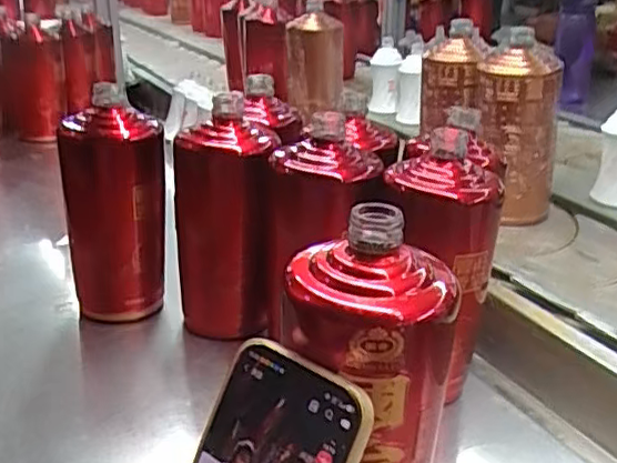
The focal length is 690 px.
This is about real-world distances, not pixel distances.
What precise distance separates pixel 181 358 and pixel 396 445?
0.903 ft

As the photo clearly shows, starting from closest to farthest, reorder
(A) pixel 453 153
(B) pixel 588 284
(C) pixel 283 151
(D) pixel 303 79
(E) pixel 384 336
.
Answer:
1. (E) pixel 384 336
2. (A) pixel 453 153
3. (C) pixel 283 151
4. (B) pixel 588 284
5. (D) pixel 303 79

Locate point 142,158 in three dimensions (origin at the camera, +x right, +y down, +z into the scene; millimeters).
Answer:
(-133, -59, 555)

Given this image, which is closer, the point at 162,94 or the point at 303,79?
the point at 303,79

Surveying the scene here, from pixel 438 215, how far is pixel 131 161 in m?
0.239

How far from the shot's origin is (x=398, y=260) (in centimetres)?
31.7

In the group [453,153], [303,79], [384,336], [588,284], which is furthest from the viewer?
[303,79]

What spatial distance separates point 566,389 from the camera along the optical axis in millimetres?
524

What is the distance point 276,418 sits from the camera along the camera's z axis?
307mm

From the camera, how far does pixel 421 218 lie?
1.488 feet

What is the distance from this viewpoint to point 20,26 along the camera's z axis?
94.1 cm

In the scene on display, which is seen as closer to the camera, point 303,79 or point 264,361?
point 264,361

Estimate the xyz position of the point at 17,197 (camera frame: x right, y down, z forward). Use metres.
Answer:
(-0.354, -0.042, 0.843)

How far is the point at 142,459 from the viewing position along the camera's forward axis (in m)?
0.447

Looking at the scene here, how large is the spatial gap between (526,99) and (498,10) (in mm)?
822

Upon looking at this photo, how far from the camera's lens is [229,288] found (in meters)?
0.566

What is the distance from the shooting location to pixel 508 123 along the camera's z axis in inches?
25.96

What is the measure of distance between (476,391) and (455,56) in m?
0.358

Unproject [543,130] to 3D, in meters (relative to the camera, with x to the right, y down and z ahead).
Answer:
(0.230, -0.099, 0.673)

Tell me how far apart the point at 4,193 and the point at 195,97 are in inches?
11.63

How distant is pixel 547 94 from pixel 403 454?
456 mm

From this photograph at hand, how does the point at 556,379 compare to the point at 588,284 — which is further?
the point at 588,284

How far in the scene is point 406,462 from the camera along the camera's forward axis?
331 mm
